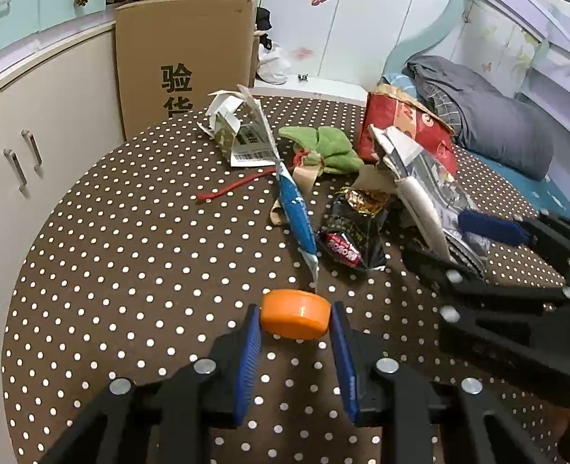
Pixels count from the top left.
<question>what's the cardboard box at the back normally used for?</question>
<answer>it's normally used for storing or shipping things.</answer>
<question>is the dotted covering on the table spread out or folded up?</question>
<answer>it's spread out over the table.</answer>
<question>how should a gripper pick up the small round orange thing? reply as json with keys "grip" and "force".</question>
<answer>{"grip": "pinch it from opposite sides", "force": "gentle"}</answer>
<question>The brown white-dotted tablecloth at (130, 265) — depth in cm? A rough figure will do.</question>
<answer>15</answer>
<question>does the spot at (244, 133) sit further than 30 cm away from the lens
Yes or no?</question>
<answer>no</answer>
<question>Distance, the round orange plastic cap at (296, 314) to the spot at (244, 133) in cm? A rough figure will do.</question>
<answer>16</answer>
